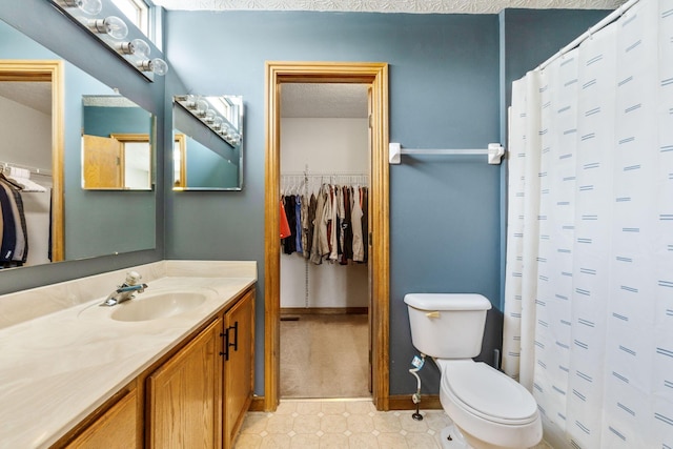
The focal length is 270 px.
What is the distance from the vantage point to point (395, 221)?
1.71m

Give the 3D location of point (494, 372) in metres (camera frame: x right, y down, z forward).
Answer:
(0.78, 0.74, 1.35)

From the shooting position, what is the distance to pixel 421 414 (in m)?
1.64

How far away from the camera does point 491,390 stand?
1.21m

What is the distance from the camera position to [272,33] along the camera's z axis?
1.68 meters

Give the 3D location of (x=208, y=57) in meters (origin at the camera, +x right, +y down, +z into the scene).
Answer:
(-0.79, -1.03, 1.69)

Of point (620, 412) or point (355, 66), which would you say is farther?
point (355, 66)

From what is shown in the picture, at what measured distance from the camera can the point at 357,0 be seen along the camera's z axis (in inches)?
62.9

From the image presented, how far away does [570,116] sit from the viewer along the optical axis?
129 centimetres

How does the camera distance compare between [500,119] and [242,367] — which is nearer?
[242,367]

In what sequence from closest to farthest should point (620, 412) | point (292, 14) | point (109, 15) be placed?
1. point (620, 412)
2. point (109, 15)
3. point (292, 14)

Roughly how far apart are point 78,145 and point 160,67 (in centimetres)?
60

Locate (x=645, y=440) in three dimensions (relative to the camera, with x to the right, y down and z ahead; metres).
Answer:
(1.08, 0.75, 0.96)

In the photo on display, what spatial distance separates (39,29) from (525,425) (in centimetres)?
233

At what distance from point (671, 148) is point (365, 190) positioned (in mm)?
2368

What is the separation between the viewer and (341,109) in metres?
3.09

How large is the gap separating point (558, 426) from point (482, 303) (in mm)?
635

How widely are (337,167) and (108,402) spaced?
9.59ft

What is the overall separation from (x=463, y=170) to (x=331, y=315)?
2.27 metres

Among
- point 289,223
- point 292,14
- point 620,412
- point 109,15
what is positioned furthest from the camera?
point 289,223

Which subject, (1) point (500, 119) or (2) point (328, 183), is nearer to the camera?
(1) point (500, 119)

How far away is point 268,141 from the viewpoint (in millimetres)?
1669

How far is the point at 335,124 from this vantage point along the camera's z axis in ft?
10.8
